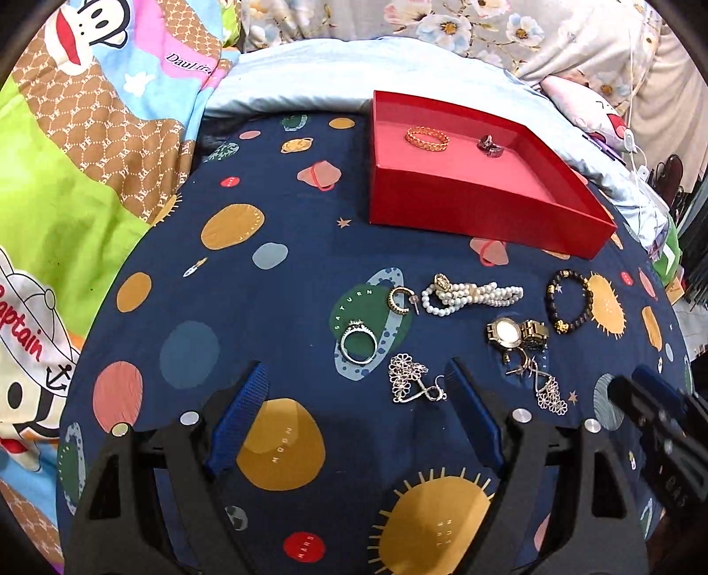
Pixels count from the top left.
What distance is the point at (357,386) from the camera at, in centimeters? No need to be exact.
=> 13
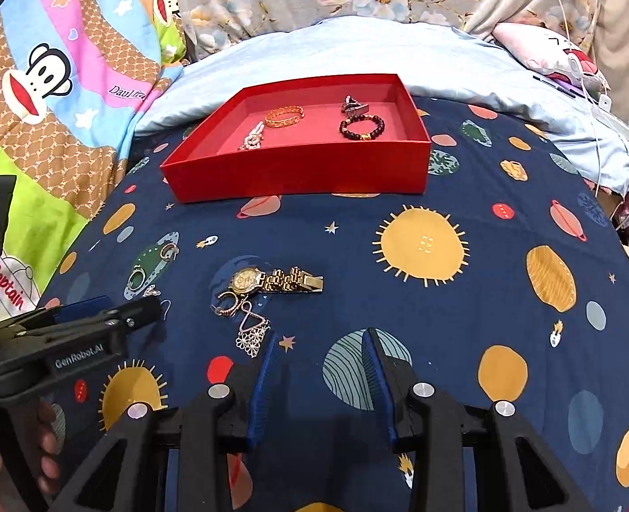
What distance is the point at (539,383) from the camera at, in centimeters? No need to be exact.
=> 11
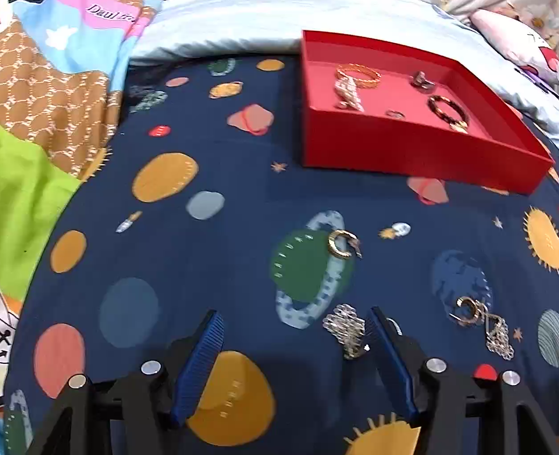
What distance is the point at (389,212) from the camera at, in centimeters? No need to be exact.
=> 18
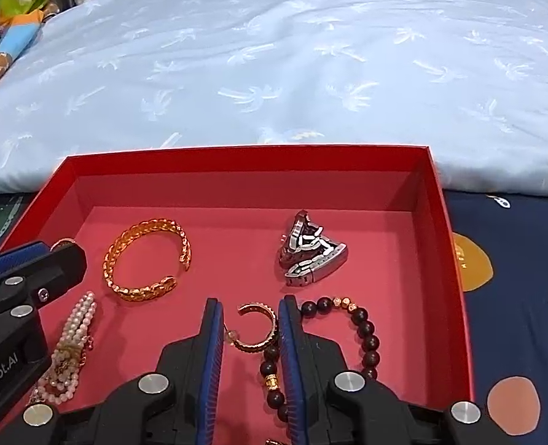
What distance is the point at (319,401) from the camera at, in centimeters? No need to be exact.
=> 8
